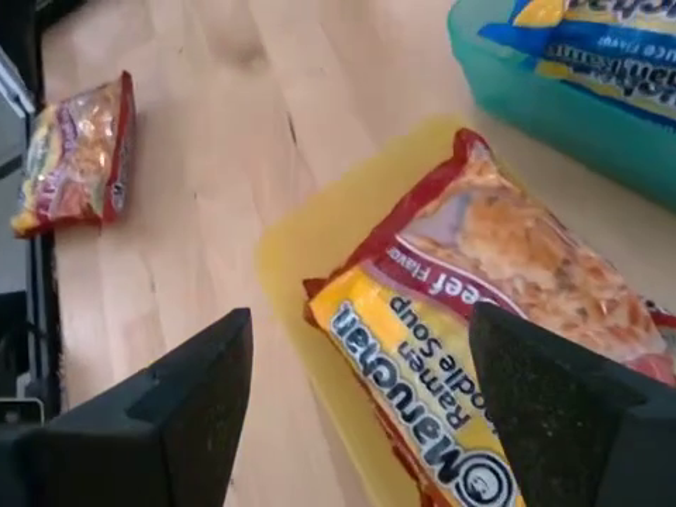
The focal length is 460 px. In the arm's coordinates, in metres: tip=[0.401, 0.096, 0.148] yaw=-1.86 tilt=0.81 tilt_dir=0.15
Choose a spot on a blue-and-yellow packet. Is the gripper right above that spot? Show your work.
Blue-and-yellow packet: pixel (656, 41)
Where the gripper would land: (440, 375)
Offset right in the image ≈ 0.097 m
Offset up in the image ≈ 0.115 m
Image right, in the arm's axes = (cos(yaw), sin(yaw)) = (cos(-1.86), sin(-1.86)) = (-0.285, -0.958)
Image up, in the arm's axes = (-sin(yaw), cos(yaw)) = (0.958, -0.285)
Move = offset right × image right + offset up × image up = 0.097 × (-0.285, -0.958) + 0.115 × (0.958, -0.285) = (0.083, -0.126) m
Target = tip + move = (0.401, 0.096) + (0.083, -0.126) = (0.484, -0.030) m
Distance to move = √(0.083² + (-0.126)²) = 0.151 m
Lined up (within 0.02 m)? 0.151 ≥ 0.02, so no
